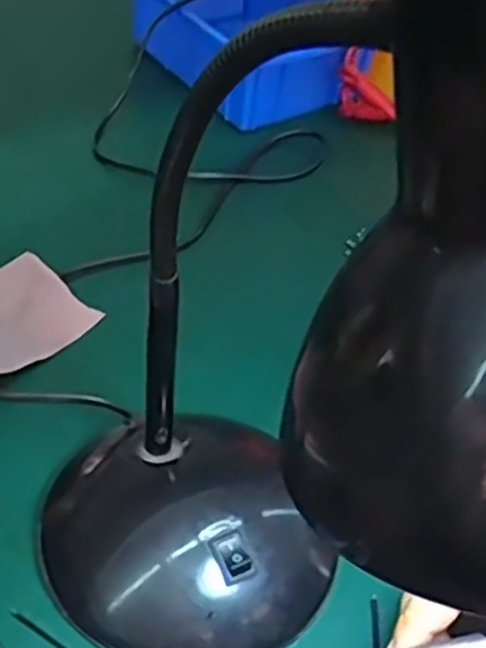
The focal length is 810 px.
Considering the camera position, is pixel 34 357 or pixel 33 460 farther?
pixel 34 357

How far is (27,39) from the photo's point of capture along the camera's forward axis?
101.0 cm

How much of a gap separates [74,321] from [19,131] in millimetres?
715

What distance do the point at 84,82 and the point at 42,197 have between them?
0.208m

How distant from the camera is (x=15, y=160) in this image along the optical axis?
1139 millimetres

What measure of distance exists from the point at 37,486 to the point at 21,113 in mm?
815

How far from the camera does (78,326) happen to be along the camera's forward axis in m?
0.471

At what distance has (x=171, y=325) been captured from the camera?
331 millimetres

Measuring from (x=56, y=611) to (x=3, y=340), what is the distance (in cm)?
15.9

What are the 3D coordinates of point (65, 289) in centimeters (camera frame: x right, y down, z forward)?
(-10.8, -2.1, 48.7)

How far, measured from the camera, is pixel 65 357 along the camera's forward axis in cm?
45.5

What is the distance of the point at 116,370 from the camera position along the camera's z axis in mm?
464

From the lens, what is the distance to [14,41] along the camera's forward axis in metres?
1.017

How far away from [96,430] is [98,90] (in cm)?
72.4

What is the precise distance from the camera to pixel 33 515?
373 millimetres

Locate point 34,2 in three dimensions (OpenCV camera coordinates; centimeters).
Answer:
(-24.8, -37.7, 97.0)

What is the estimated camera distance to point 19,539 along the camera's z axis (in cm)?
36.3

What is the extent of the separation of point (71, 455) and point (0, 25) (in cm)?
77.9

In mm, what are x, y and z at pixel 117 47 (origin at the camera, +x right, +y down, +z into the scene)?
(-149, -322, 971)
